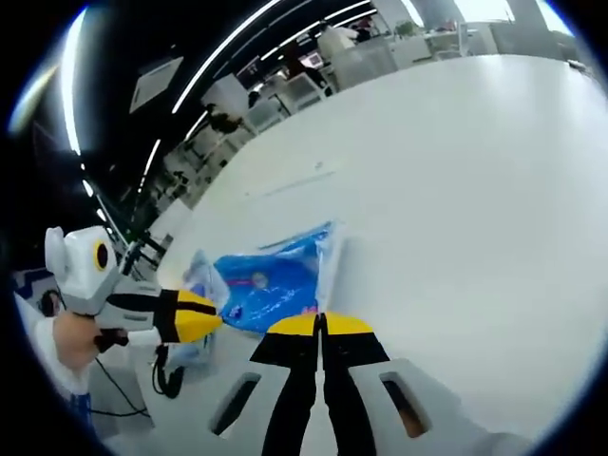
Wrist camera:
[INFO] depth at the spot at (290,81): 80.4 inches
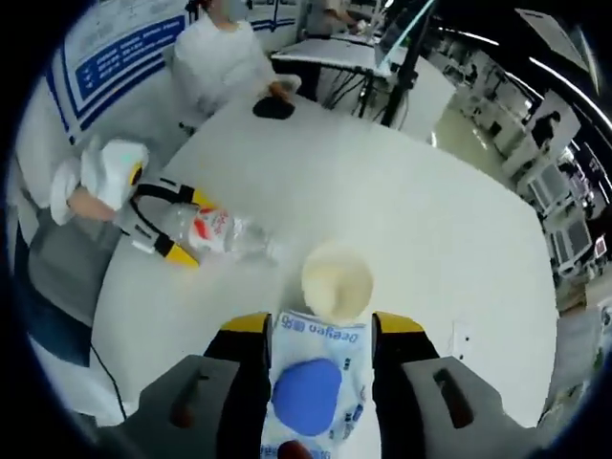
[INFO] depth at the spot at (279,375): 7.0 inches
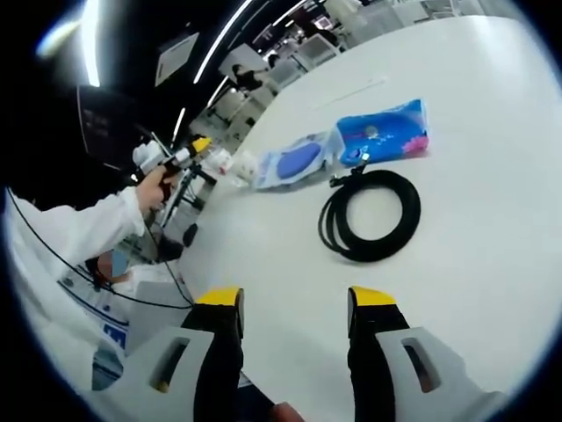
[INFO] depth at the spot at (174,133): 160.0 inches
